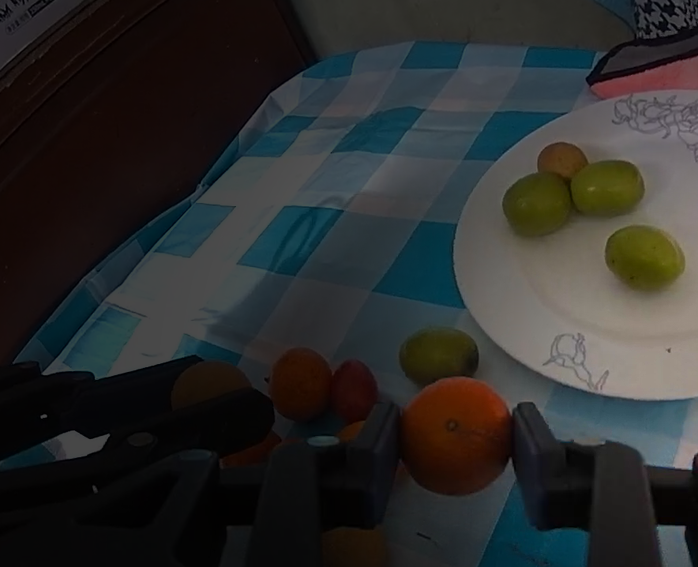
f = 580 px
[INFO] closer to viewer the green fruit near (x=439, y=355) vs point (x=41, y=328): the green fruit near (x=439, y=355)
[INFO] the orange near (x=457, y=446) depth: 0.125 m
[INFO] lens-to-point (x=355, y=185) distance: 0.387 m
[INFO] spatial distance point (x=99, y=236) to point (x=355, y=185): 0.213 m
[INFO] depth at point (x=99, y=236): 0.439 m
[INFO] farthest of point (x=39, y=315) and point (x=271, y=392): point (x=39, y=315)
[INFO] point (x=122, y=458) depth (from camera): 0.134 m
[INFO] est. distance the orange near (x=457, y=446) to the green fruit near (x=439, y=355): 0.114 m
